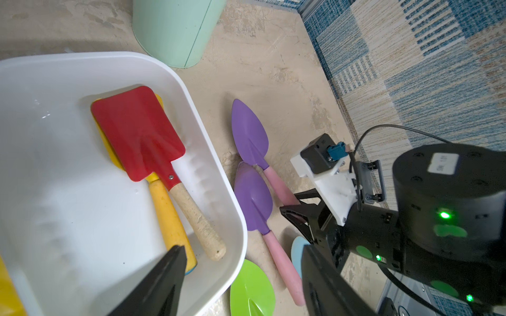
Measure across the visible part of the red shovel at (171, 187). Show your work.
Real span ≈ 20.3 cm
Edge pixels: (118, 94), (212, 259)
Span in the image = √((212 − 118)² + (259 − 94)²) = 190 px
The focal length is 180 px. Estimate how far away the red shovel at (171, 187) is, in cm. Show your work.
Depth = focal length × real span / span in the image = 180 × 20.3 / 190 = 19.2 cm
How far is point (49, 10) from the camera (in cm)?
20.7
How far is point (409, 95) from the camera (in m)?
0.45
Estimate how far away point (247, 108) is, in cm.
31.6
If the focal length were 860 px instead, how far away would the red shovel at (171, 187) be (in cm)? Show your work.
Depth = focal length × real span / span in the image = 860 × 20.3 / 190 = 91.9 cm
